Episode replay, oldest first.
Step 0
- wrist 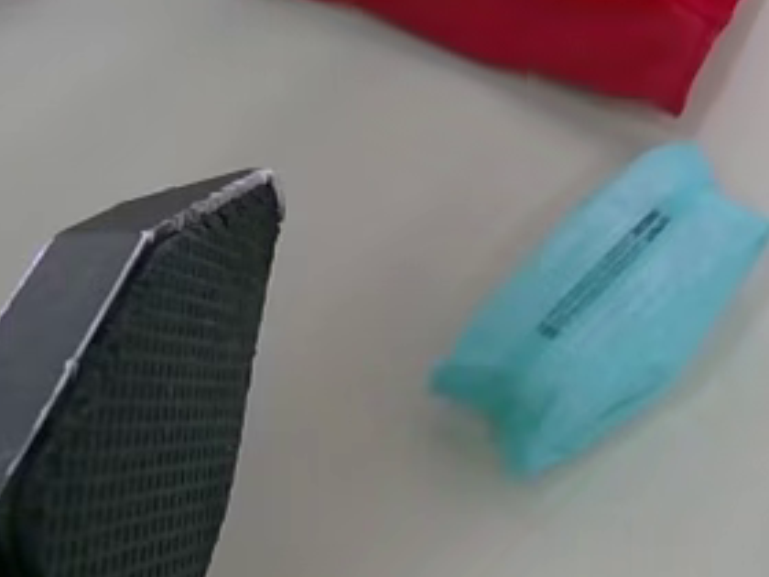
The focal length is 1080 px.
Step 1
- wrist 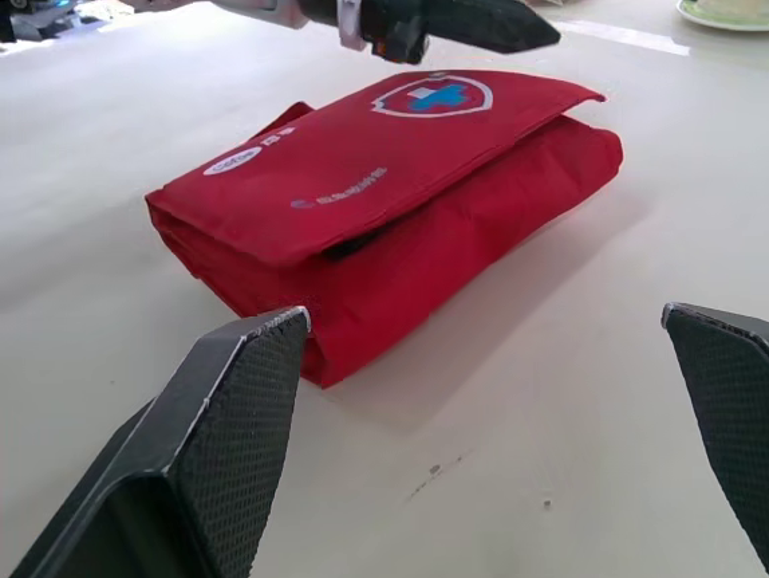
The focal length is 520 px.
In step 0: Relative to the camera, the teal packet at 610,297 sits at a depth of 0.280 meters.
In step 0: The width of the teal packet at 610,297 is 0.051 meters.
